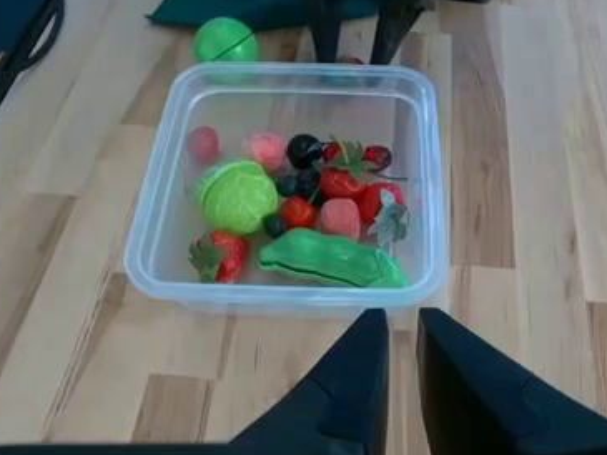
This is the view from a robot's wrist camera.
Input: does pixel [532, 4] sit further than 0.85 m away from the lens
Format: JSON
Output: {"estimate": false}
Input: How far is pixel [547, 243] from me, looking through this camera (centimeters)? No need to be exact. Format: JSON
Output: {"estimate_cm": 35}
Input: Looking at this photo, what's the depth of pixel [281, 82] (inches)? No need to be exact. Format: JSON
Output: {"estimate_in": 15}
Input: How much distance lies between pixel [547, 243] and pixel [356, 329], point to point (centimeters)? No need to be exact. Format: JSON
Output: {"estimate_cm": 30}
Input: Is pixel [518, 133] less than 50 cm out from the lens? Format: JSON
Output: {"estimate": true}
